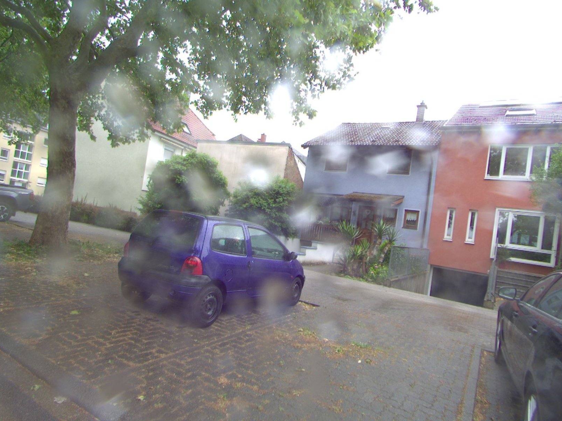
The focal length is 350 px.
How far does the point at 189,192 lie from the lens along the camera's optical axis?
18.9 metres

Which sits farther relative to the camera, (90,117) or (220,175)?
(220,175)

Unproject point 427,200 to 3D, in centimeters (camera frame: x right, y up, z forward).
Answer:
(683, 47, 1586)

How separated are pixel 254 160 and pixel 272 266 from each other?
56.0 ft

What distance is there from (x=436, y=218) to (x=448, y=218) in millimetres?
536

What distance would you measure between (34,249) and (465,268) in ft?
50.0

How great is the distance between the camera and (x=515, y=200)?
555 inches

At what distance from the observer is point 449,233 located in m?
15.5

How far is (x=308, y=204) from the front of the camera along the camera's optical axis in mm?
19817

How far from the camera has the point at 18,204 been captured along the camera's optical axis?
14.3 meters

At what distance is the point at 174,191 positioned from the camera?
1793cm

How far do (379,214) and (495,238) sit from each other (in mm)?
5107

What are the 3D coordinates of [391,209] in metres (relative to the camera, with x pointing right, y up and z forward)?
(5.46, 0.06, 16.93)

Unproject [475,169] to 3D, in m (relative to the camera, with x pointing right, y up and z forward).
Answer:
(8.59, 1.73, 15.05)

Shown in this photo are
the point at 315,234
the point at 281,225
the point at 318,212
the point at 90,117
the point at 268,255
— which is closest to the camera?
the point at 268,255

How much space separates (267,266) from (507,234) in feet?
41.6

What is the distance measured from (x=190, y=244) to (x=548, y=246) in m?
17.1

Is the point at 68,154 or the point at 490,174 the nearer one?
the point at 68,154

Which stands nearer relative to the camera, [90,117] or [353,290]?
[353,290]

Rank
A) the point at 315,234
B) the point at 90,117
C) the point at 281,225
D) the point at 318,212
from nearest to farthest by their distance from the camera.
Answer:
the point at 90,117
the point at 281,225
the point at 315,234
the point at 318,212

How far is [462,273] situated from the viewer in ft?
49.7

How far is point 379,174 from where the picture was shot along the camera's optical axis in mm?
17392

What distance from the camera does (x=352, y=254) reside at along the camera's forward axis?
11.6 m
